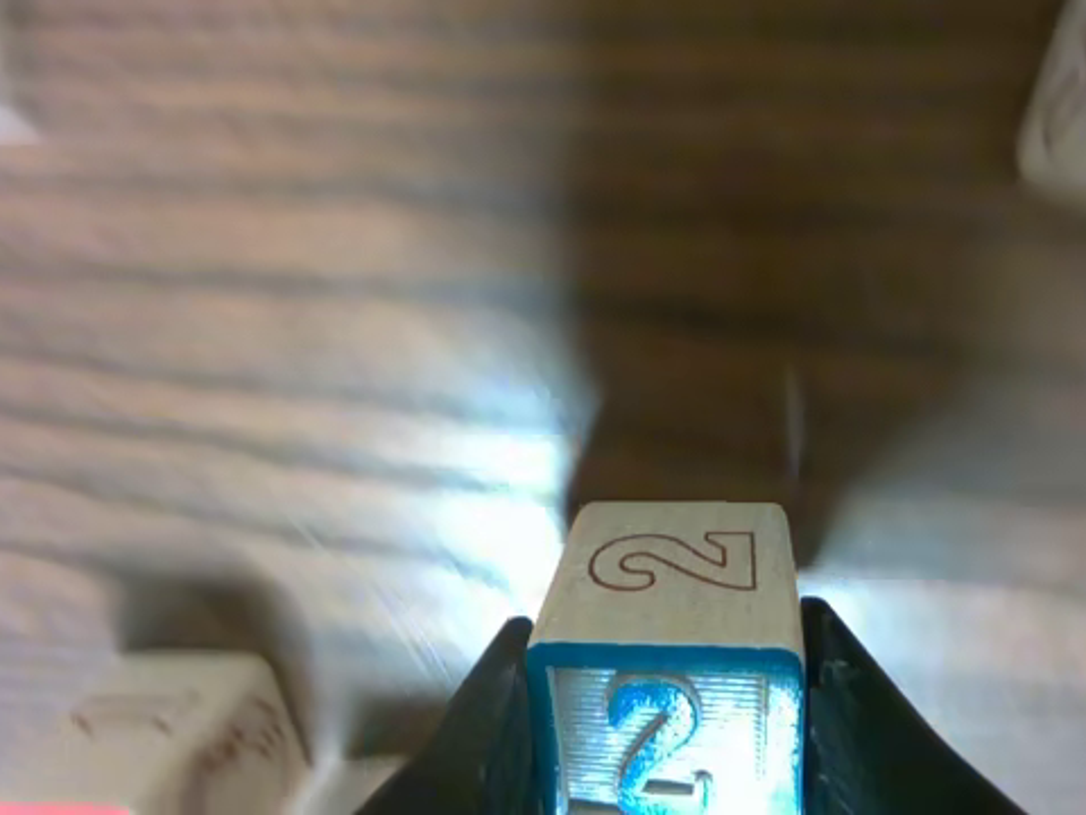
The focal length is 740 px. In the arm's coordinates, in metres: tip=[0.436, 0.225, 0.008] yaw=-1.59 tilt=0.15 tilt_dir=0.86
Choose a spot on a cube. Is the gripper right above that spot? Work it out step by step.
Cube: at (666, 646)
Spot straight below the gripper: (645, 674)
Offset right in the picture ≈ 0.004 m
Offset up in the picture ≈ 0.016 m
Picture right, in the arm's axes = (cos(yaw), sin(yaw)) = (cos(-1.59), sin(-1.59)) = (-0.019, -1.000)
Picture up, in the arm's axes = (-sin(yaw), cos(yaw)) = (1.000, -0.019)
Move = offset right * picture right + offset up * picture up = 0.004 * (-0.019, -1.000) + 0.016 * (1.000, -0.019) = (0.016, -0.004) m
Goal = tip + move = (0.436, 0.225) + (0.016, -0.004) = (0.452, 0.221) m
Distance to move = sqrt(0.016^2 + (-0.004)^2) = 0.016 m
Lined up (within 0.02 m)? 0.016 < 0.02, so yes
